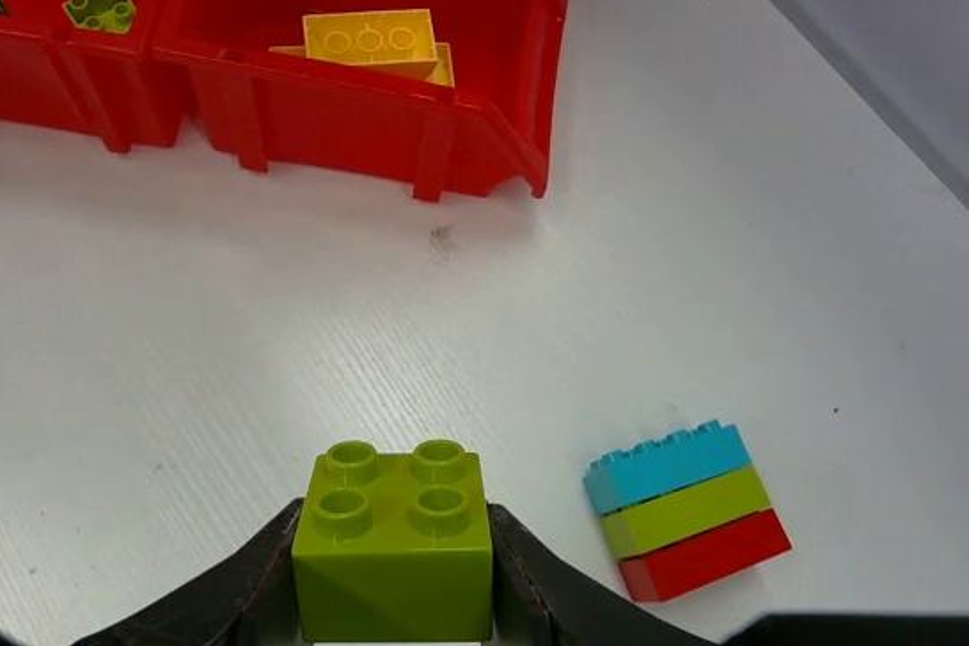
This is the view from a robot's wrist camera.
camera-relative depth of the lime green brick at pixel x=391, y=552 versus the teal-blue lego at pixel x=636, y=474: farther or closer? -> closer
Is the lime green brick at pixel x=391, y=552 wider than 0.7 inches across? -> Yes
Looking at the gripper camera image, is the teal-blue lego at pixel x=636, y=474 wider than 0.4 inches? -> Yes
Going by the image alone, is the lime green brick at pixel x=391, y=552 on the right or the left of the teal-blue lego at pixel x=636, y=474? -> left
